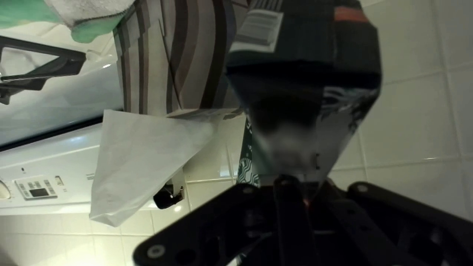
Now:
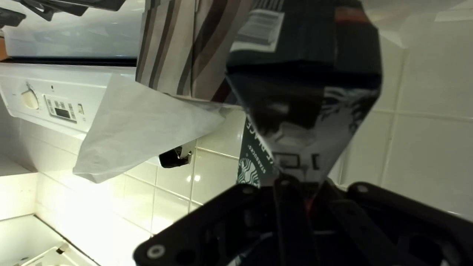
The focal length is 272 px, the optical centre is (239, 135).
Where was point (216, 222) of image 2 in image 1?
on the gripper
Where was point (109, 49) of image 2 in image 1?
[75, 113]
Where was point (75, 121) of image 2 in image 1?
[56, 196]
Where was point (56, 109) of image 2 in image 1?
[31, 191]
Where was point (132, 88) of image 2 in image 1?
[125, 119]
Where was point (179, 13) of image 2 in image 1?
[149, 44]
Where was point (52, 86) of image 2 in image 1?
[22, 169]
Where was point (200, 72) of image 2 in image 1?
[182, 85]
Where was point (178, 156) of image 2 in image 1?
[171, 195]
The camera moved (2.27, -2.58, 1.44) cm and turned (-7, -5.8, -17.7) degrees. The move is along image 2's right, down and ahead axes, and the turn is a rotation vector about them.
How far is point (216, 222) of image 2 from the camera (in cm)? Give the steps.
Match in image 1: it moves with the camera, so can't triangulate
Depth ≈ 9.8 cm
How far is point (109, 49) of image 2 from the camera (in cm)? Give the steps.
Match in image 1: (75, 113)
Lens distortion: small
With the camera's turn undone = (75, 113) rotated by (7, 5.8, 17.7) degrees = (125, 38)
Parallax in x = 125 - 109 = 16 px
Pixels from centre = 125 - 239 = -114 px
Depth = (focal length · move right - pixels from centre · move ahead) / parallax = (272 · 2.27 - (-114) · 1.44) / 16 = (617.44 - (-164.16)) / 16 = 781.6 / 16 = 48.9 cm
